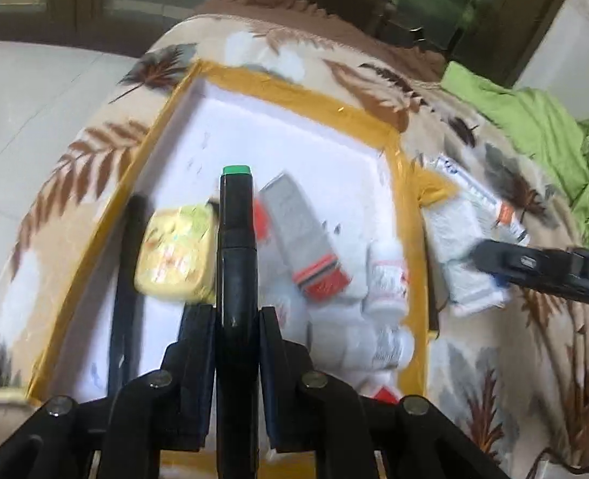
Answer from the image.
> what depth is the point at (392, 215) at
~31.7cm.
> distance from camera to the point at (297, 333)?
~19.2cm.
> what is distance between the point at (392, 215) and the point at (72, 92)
~104.2cm.
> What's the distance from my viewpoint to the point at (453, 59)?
~93.1cm.
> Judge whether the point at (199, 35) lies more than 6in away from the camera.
Yes.
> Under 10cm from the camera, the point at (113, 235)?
No.
